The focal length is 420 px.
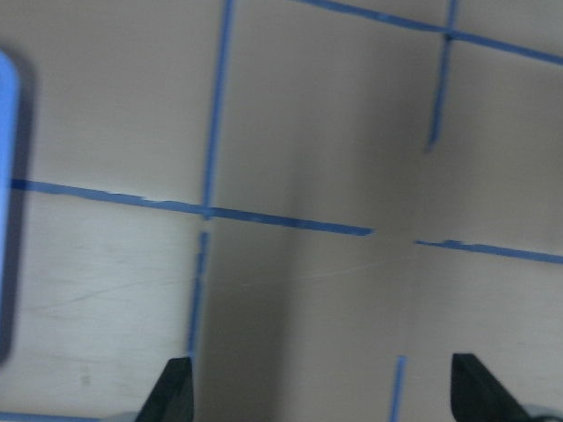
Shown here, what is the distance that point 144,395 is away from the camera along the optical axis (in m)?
0.450

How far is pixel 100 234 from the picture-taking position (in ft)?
1.419

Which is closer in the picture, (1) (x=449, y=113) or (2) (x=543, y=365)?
(1) (x=449, y=113)

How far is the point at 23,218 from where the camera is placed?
42.0cm

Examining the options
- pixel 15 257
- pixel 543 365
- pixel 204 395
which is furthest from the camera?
pixel 543 365

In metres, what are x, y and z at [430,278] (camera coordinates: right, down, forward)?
(0.174, 0.078, 0.492)

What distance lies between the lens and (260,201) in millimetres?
456

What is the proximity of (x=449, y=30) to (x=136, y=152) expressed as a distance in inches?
14.51

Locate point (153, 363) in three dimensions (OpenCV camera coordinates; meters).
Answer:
(-0.136, 0.162, 0.449)

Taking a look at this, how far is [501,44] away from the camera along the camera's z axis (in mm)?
487

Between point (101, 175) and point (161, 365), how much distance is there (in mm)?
208

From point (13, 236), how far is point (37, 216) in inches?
1.16

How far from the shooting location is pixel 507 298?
0.509 metres

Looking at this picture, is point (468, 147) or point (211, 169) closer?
point (211, 169)

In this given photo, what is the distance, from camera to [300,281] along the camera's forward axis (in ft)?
1.535

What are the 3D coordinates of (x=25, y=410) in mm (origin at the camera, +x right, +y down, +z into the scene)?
(-262, 204, 432)

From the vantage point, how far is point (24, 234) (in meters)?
0.421

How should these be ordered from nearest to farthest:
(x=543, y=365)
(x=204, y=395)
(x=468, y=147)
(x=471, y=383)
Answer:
(x=471, y=383), (x=204, y=395), (x=468, y=147), (x=543, y=365)

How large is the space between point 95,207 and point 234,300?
0.172m

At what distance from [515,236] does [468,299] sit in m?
0.095

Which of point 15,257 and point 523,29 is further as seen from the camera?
point 523,29

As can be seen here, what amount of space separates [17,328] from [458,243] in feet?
1.586

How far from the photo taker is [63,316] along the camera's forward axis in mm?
432
